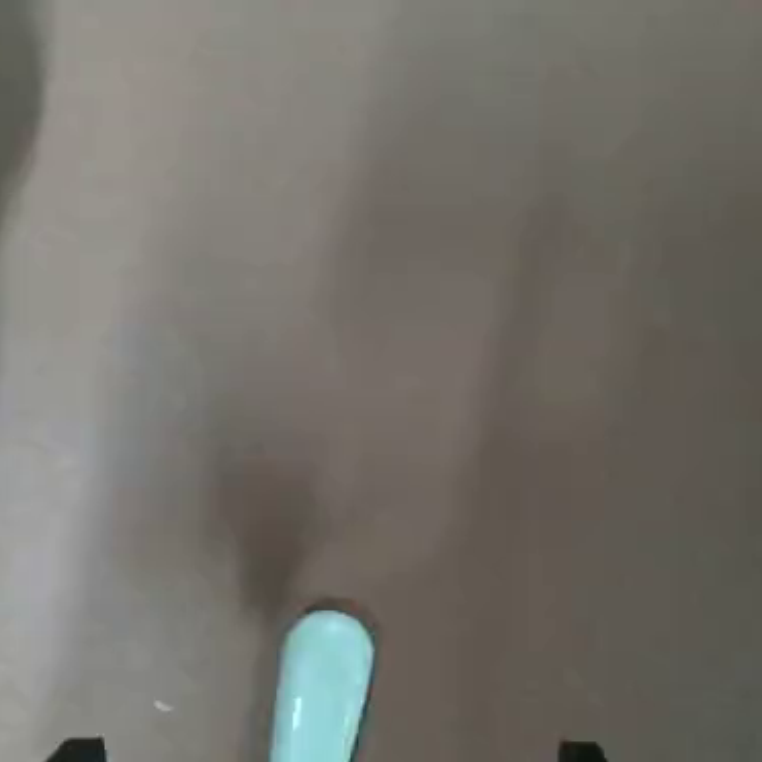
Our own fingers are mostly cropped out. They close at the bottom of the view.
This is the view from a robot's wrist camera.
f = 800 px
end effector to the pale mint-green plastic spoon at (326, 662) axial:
4.7 cm.
